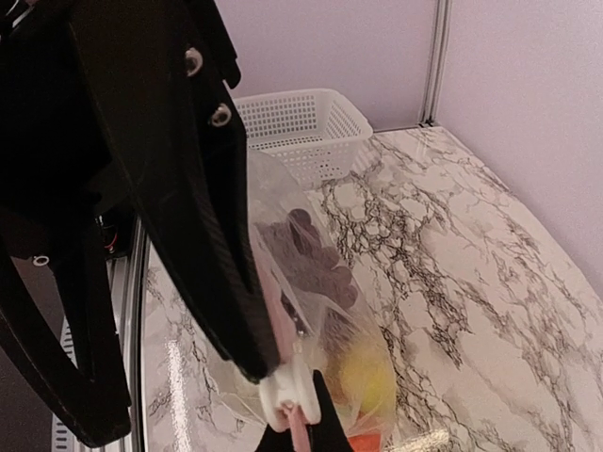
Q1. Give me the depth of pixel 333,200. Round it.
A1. Looks like 57 cm.

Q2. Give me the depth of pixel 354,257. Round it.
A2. Looks like 48 cm.

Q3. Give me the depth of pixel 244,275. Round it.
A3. Looks like 6 cm.

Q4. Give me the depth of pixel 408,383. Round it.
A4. Looks like 33 cm.

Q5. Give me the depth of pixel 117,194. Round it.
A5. Looks like 11 cm.

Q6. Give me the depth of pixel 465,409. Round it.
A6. Looks like 30 cm.

